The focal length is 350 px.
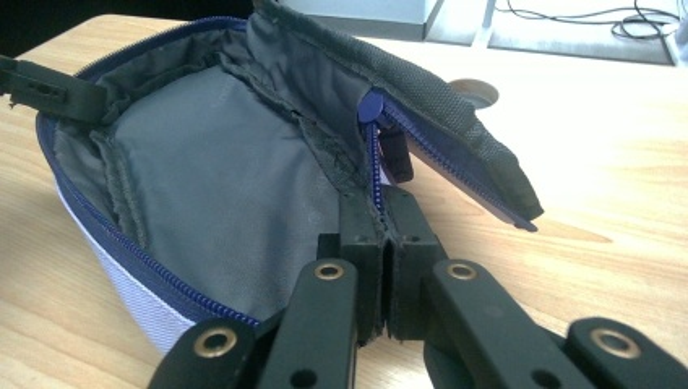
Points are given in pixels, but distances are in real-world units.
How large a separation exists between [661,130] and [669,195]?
0.226ft

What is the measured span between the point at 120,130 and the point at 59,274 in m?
0.099

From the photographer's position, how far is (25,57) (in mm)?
456

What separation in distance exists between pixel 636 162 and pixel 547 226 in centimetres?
9.4

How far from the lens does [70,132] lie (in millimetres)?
212

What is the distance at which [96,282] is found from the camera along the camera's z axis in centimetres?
21.6

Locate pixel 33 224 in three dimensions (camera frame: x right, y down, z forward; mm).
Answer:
(-224, 22, 252)

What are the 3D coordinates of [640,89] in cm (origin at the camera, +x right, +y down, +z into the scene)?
(25.2, -8.9, 29.7)

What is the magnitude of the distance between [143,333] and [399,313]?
173mm

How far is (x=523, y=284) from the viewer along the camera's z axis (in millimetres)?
193

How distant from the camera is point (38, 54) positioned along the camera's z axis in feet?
1.507

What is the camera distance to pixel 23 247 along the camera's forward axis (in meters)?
0.239

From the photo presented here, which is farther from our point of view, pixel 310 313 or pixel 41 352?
pixel 41 352

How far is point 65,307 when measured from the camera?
0.206 metres

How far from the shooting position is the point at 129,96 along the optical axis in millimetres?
240

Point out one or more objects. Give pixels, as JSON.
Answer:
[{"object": "blue slider", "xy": [370, 106]}]

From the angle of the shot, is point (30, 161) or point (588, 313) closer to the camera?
point (588, 313)

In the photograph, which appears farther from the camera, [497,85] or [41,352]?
[497,85]
